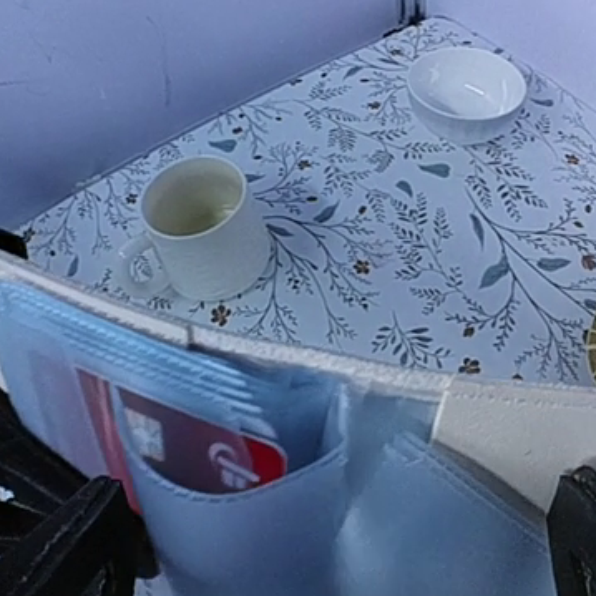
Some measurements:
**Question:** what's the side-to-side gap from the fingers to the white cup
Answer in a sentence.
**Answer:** Relative to the jaws, the side-to-side position of the white cup is 0.095m left.

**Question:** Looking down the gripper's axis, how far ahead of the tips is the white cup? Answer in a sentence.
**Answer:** Along the gripper's pointing direction, the white cup lies ahead of the fingertips by 0.306m.

